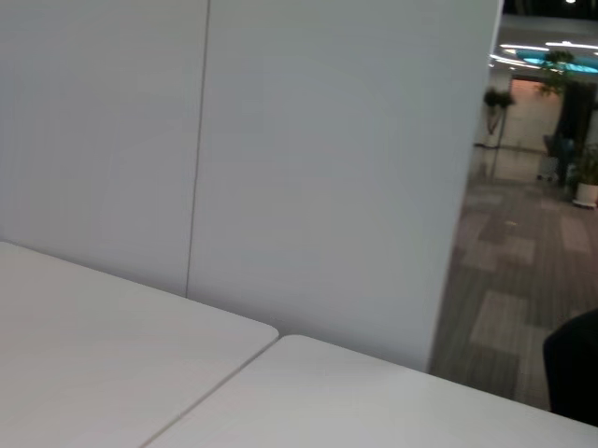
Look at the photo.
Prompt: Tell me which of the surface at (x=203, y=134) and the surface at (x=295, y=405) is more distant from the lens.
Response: surface at (x=203, y=134)

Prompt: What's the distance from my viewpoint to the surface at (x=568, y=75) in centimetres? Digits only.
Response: 536.7

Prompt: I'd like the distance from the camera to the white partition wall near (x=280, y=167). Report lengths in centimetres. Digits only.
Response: 81.6

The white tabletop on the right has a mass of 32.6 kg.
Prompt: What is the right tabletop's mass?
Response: The right tabletop has a mass of 32.6 kg.

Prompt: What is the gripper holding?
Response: No gripper can be clearly seen, and nothing appears to be held.

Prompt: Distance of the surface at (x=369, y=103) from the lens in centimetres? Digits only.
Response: 74.9

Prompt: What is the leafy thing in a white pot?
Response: A potted plant.

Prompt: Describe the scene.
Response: Two white tabletops meet in the foreground, with pale upright panels behind them. To the right, an open indoor area has a patchwork carpet in grey and brown tones, some plants and bright ceiling lights. A dark, rounded object is partly visible at the lower right edge.

